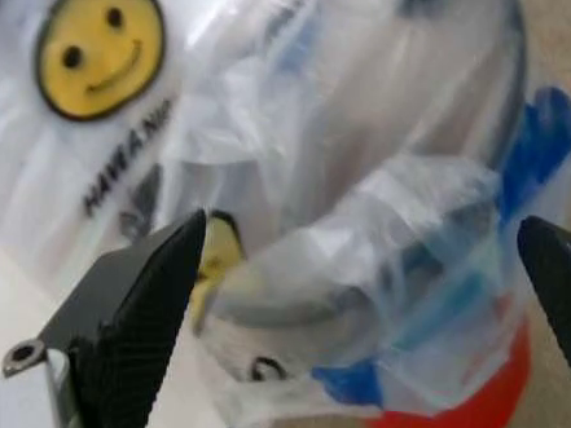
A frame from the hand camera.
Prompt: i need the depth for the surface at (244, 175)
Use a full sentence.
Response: As far as I can tell, the surface at (244, 175) is 264 mm from the camera.

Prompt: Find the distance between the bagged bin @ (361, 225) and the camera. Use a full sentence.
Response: The z-distance from the camera to the bagged bin @ (361, 225) is 182 mm.

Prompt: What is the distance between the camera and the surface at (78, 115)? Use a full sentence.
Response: As far as I can tell, the surface at (78, 115) is 420 mm from the camera.

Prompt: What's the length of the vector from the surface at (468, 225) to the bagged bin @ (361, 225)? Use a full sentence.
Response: From the surface at (468, 225) to the bagged bin @ (361, 225) it is 44 mm.

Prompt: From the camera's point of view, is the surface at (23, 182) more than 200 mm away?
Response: yes

